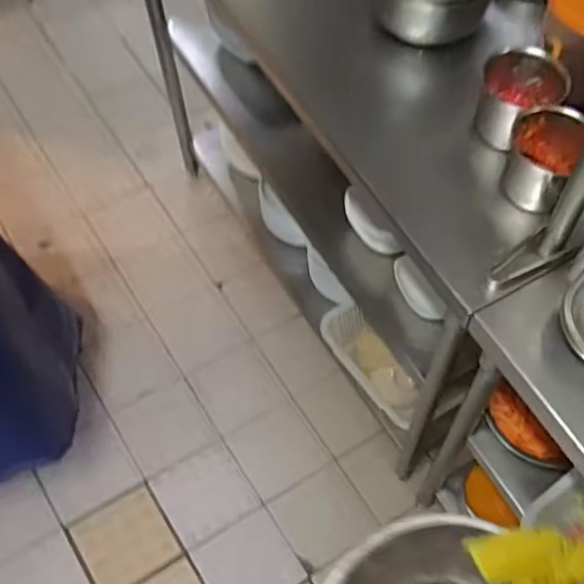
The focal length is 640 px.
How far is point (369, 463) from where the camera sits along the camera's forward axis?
1487 mm

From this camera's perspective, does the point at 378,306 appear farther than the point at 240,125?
No

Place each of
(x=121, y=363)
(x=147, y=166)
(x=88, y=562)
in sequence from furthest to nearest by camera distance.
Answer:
(x=147, y=166)
(x=121, y=363)
(x=88, y=562)

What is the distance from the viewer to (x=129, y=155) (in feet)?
6.807

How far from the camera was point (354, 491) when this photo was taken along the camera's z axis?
147.5 cm

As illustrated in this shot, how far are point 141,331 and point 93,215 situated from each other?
0.414 metres

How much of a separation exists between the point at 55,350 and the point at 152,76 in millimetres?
1224

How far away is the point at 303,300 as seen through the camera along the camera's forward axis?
1704 mm

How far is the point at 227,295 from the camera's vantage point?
1.783 metres

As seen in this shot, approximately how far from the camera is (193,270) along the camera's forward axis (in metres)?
1.858

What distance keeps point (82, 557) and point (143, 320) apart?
62.0cm

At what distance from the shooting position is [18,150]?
207.6 centimetres

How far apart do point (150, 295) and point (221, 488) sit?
586mm

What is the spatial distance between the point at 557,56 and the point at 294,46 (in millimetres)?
674

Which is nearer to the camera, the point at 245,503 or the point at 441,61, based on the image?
the point at 441,61

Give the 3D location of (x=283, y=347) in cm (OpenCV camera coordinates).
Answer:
(-1.9, 14.9, 166.5)

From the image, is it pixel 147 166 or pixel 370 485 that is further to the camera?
pixel 147 166

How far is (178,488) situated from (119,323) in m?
0.485

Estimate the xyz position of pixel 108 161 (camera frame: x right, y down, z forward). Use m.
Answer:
(-0.527, -0.368, 2.070)

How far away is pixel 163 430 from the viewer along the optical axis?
159.4cm

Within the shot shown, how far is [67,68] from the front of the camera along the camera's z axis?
2.292 m

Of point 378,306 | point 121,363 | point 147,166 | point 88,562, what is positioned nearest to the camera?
point 378,306

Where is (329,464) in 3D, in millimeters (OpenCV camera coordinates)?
(90, 420, 1514)
